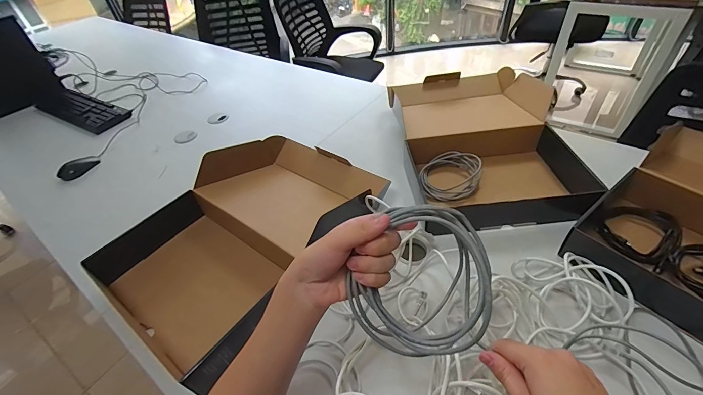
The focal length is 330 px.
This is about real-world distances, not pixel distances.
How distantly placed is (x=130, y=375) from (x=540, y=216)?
148.5 centimetres

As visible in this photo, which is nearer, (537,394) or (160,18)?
(537,394)

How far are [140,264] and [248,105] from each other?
645 mm

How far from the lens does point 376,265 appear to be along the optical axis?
327mm

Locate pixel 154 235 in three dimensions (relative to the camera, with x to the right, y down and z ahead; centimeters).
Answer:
(-41.1, 7.9, 69.6)

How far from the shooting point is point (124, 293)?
673 millimetres

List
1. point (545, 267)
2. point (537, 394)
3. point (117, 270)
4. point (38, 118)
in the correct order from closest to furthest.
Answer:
point (537, 394), point (545, 267), point (117, 270), point (38, 118)

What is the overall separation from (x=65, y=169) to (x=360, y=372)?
0.983 metres

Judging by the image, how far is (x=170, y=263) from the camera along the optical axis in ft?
2.392

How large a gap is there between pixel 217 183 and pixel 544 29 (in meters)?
2.265

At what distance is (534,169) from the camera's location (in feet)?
2.590

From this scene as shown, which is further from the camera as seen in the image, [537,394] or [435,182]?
[435,182]

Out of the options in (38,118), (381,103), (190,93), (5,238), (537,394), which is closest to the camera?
(537,394)

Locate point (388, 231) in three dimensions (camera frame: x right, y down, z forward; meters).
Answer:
(0.037, 0.034, 0.331)

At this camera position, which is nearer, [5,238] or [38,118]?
[38,118]

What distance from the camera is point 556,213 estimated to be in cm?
66.7

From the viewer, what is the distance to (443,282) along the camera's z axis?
592 millimetres

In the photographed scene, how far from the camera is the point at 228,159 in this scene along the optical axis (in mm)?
776

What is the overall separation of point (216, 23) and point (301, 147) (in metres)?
1.434

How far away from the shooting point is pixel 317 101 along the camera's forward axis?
1362mm

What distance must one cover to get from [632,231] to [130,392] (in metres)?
1.567

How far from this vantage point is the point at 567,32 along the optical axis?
180.8cm

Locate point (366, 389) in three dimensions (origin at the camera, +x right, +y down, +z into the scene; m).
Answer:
(0.023, 0.282, 0.488)
